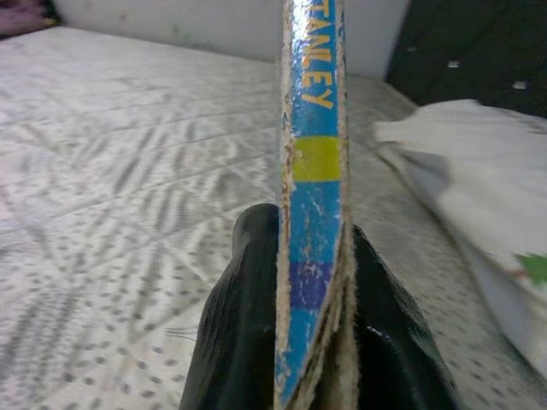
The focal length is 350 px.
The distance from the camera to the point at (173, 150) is 594 mm.
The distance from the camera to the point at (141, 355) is 286 mm.
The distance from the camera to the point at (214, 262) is 390 mm.
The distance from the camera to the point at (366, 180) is 642 mm.
